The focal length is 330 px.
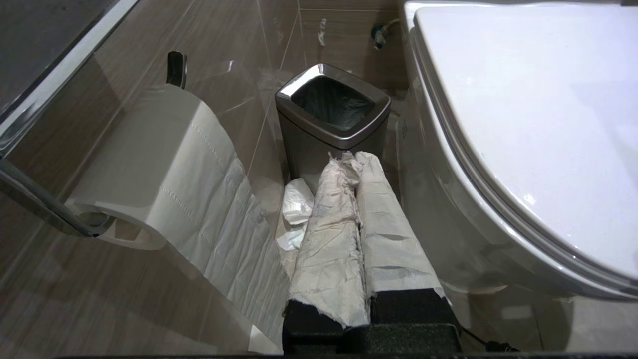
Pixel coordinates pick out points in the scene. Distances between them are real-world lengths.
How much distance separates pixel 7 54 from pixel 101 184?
11.1 cm

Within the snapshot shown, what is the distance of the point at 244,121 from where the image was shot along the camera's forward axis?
1.979ft

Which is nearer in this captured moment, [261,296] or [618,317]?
[261,296]

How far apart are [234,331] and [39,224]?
0.477 metres

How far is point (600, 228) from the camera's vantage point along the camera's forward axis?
0.354m

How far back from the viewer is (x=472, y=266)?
21.54 inches

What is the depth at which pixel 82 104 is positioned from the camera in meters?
0.259

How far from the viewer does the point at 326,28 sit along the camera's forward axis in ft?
3.401

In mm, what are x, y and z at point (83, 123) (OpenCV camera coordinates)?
(-194, -47, 262)

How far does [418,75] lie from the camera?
1.870ft

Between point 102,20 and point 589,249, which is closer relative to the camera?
point 102,20

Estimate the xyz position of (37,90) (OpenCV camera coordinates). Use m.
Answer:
(-0.091, -0.029, 0.103)

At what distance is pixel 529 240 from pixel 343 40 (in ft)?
2.902

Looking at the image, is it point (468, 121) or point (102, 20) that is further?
point (468, 121)

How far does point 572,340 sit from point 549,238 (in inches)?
19.18

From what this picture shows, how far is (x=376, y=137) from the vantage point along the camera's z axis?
2.326 feet

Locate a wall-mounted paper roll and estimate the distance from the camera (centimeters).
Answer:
[164, 164], 22.2 centimeters

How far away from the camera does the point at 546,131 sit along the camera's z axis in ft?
1.394
